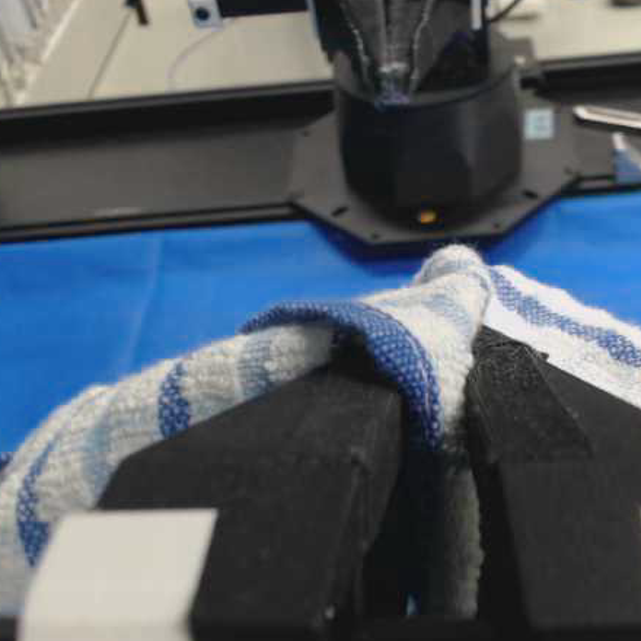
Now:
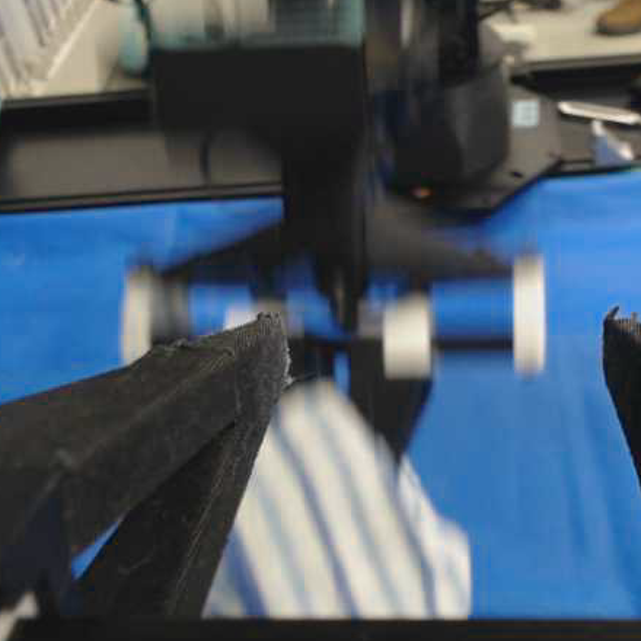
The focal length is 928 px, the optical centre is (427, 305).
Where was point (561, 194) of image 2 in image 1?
[579, 216]
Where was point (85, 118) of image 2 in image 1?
[65, 130]
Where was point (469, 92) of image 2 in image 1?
[479, 105]
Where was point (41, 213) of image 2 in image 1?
[17, 242]
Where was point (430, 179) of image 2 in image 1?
[435, 202]
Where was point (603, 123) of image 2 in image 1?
[624, 132]
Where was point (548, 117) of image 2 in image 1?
[564, 127]
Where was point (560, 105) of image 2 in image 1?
[576, 110]
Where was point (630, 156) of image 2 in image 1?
out of view
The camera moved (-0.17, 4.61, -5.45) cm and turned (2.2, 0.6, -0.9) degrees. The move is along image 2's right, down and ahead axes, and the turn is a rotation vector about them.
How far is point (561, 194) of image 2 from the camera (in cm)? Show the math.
In image 1: (579, 216)
Lens distortion: small
With the camera's turn undone = (579, 216) rotated by (-2.2, -0.6, 0.9) degrees = (570, 254)
Disparity in y = 254 - 194 = 60 px
Pixels from centre = 254 - 305 = -51 px
Depth = (focal length * move down - pixels from centre * move ahead) / disparity = (928 * 4.61 - (-51) * (-5.45)) / 60 = (4278.08 - 277.95) / 60 = 4000.13 / 60 = 66.7 cm
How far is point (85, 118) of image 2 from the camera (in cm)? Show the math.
In image 1: (65, 130)
Lens distortion: small
With the camera's turn undone = (65, 130) rotated by (-2.2, -0.6, 0.9) degrees = (59, 160)
Disparity in y = 160 - 118 = 42 px
Pixels from centre = 160 - 305 = -145 px
Depth = (focal length * move down - pixels from centre * move ahead) / disparity = (928 * 4.61 - (-145) * (-5.45)) / 42 = (4278.08 - 790.25) / 42 = 3487.83 / 42 = 83.0 cm
